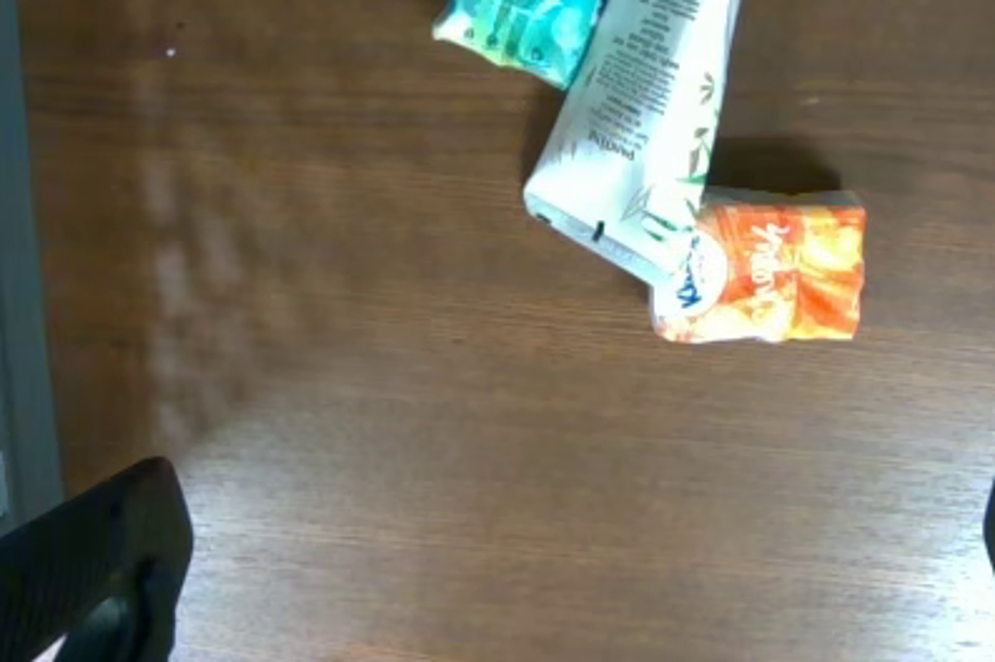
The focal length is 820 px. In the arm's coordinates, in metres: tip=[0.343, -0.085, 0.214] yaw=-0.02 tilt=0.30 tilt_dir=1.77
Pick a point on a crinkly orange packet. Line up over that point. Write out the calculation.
Crinkly orange packet: pixel (768, 287)
Going straight down, the gripper lands at: (629, 224)
Error right in the picture ~ 0.049 m
Error up in the picture ~ -0.024 m
Picture right, in the arm's axes = (cos(yaw), sin(yaw)) = (cos(-0.02), sin(-0.02)) = (1.000, -0.020)
Picture up, in the arm's axes = (-sin(yaw), cos(yaw)) = (0.020, 1.000)
Move = error right * picture right + error up * picture up = 0.049 * (1.000, -0.020) + (-0.024) * (0.020, 1.000) = (0.049, -0.025) m
Goal = tip + move = (0.343, -0.085) + (0.049, -0.025) = (0.392, -0.110) m
Distance to move = sqrt(0.049**2 + (-0.025)**2) = 0.055 m
Already lined up (within 0.02 m)? 0.055 >= 0.02, so no
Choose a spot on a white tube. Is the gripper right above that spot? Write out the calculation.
White tube: pixel (622, 169)
Going straight down, the gripper lands at: (629, 224)
Error right in the picture ~ -0.003 m
Error up in the picture ~ 0.019 m
Picture right, in the arm's axes = (cos(yaw), sin(yaw)) = (cos(-0.02), sin(-0.02)) = (1.000, -0.020)
Picture up, in the arm's axes = (-sin(yaw), cos(yaw)) = (0.020, 1.000)
Move = error right * picture right + error up * picture up = -0.003 * (1.000, -0.020) + 0.019 * (0.020, 1.000) = (-0.003, 0.019) m
Goal = tip + move = (0.343, -0.085) + (-0.003, 0.019) = (0.340, -0.066) m
Distance to move = sqrt((-0.003)**2 + 0.019**2) = 0.019 m
Lined up (within 0.02 m)? 0.019 < 0.02, so yes
